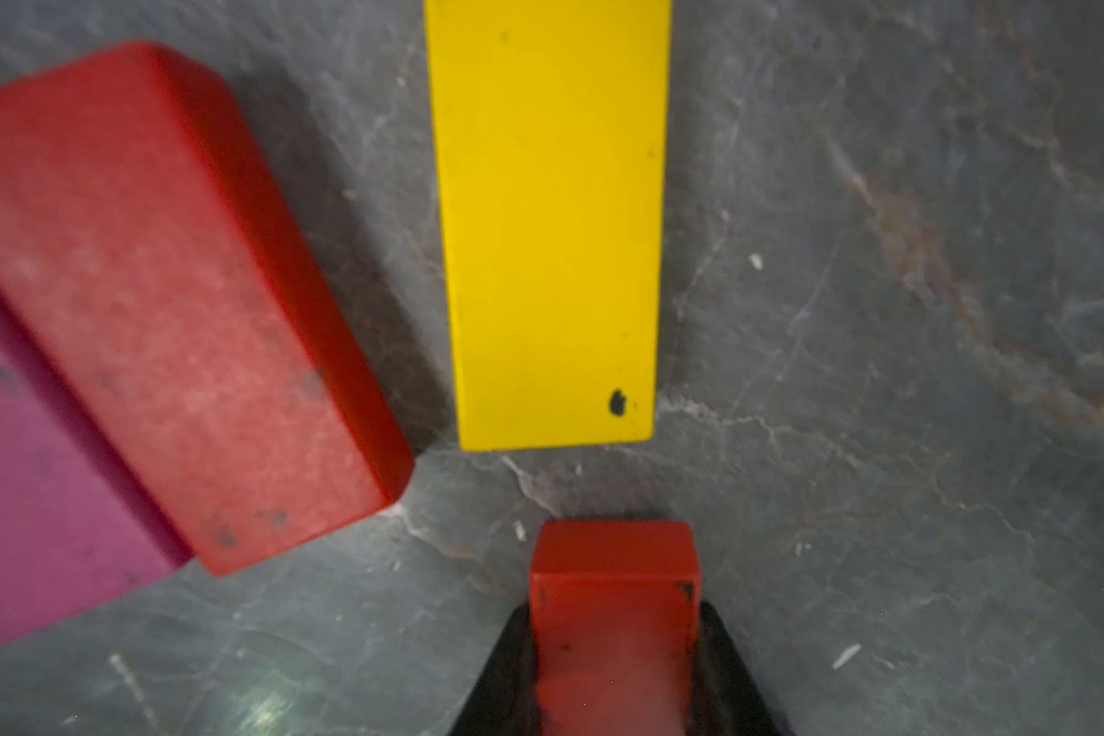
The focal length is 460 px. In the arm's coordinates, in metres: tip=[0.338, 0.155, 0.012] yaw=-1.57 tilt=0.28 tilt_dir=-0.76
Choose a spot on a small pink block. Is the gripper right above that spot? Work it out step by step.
Small pink block: pixel (72, 540)
Where the gripper would land: (613, 627)
Error right in the picture ≈ -0.078 m
Error up in the picture ≈ 0.035 m
Picture right, in the arm's axes = (cos(yaw), sin(yaw)) = (cos(-1.57), sin(-1.57)) = (0.001, -1.000)
Picture up, in the arm's axes = (-sin(yaw), cos(yaw)) = (1.000, 0.001)
Move = error right × picture right + error up × picture up = -0.078 × (0.001, -1.000) + 0.035 × (1.000, 0.001) = (0.035, 0.078) m
Target = tip + move = (0.338, 0.155) + (0.035, 0.078) = (0.373, 0.233) m
Length of the move = √(0.035² + 0.078²) = 0.085 m
Lined up (within 0.02 m)? 0.085 ≥ 0.02, so no
